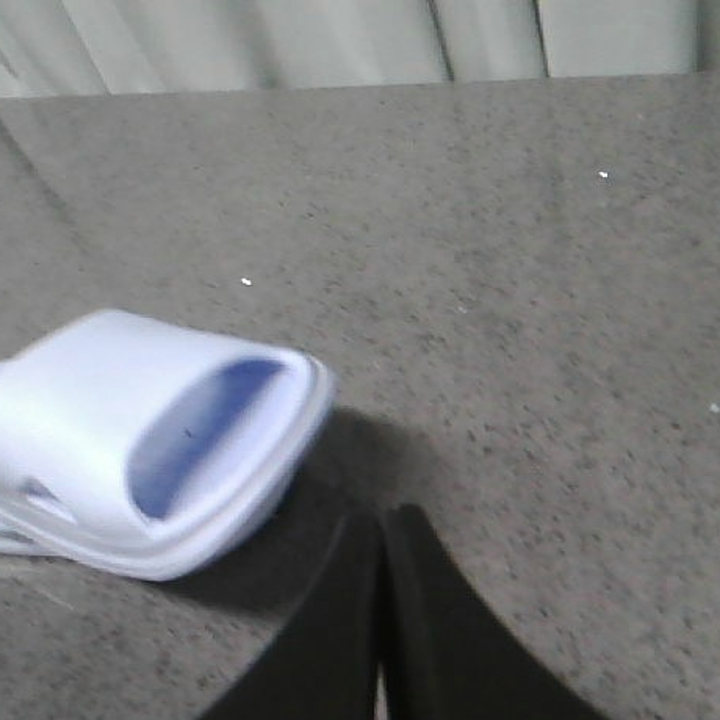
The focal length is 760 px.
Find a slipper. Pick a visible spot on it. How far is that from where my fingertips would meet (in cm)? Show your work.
Where the fingertips would meet: at (389, 567), depth ≈ 11.7 cm
Slipper: at (136, 442), depth ≈ 24.5 cm
Ahead = object depth − fingertip depth = 24.5 − 11.7 = 12.8 cm
Right of the fingertips ≈ -8.0 cm
Down from the fingertips ≈ -0.6 cm
Distance = √(ahead² + right² + down²) = √(12.8² + (-8.0)² + (-0.6)²) = 15.1 cm
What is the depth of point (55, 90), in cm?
81.0
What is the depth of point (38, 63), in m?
0.80
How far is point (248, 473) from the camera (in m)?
0.23
